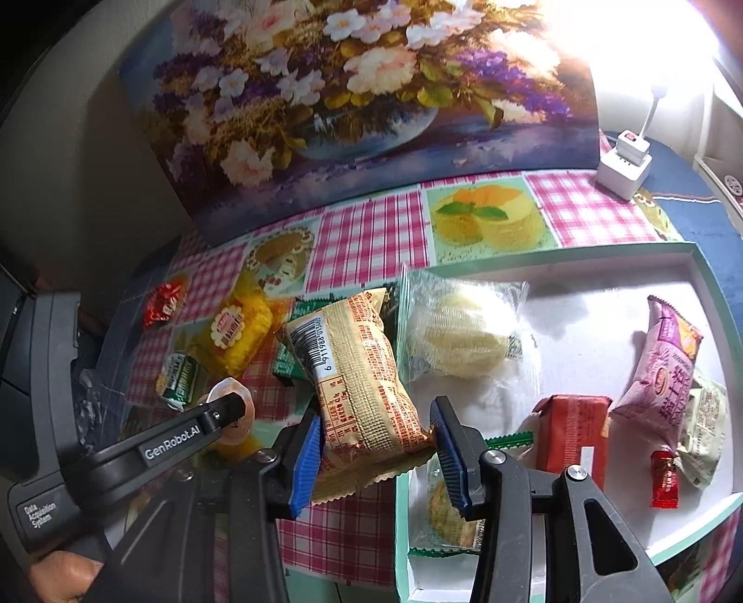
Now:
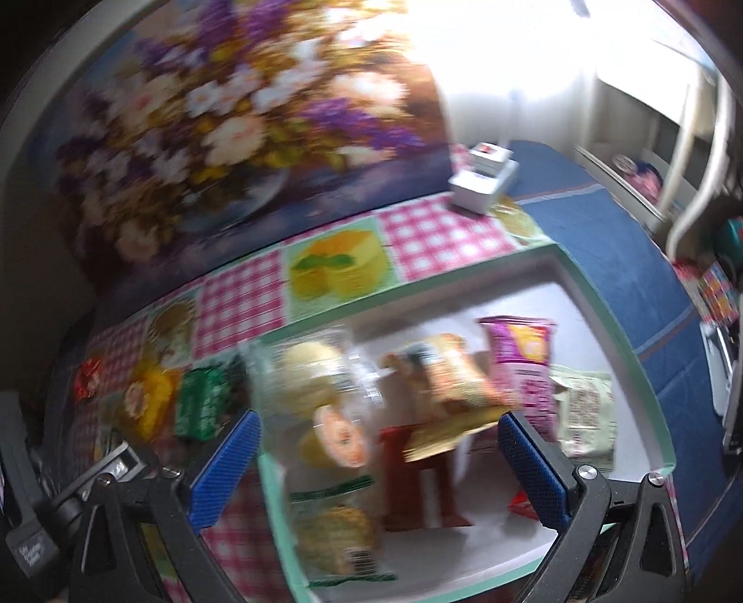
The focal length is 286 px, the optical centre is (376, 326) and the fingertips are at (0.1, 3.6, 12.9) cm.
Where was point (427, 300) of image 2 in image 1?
[590, 269]
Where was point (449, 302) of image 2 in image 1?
[606, 276]
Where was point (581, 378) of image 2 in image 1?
[708, 383]
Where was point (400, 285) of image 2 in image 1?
[561, 248]
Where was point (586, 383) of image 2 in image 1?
[712, 388]
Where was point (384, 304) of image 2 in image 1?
[550, 263]
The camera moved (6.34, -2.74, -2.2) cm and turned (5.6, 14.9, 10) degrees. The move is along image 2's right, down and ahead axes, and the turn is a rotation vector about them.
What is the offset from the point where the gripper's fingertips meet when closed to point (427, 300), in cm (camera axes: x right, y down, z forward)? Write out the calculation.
Same point in image 1: (590, 269)
Lens distortion: too large to triangulate
Depth ≈ 24.1 cm
Right of the camera = (x - centre x) · depth / focal length = (427 - 376) · 24.1 / 286 = 4.3 cm
Down from the camera = (y - centre y) · depth / focal length = (300 - 326) · 24.1 / 286 = -2.2 cm
Offset = (right, down, depth) - fingertips = (4.3, -2.2, 24.1) - (0.1, 3.6, 12.9) = (4.2, -5.8, 11.2) cm
Between the fingers? no
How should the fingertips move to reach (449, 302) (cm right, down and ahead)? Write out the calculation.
Same point in image 1: (606, 276)
Lens distortion: too large to triangulate
Depth ≈ 24.3 cm
Right of the camera ≈ 6.4 cm
Down from the camera ≈ -2.1 cm
Offset = (right, down, depth) - fingertips = (6.4, -2.1, 24.3) - (0.1, 3.6, 12.9) = (6.3, -5.7, 11.4) cm
Between the fingers? no
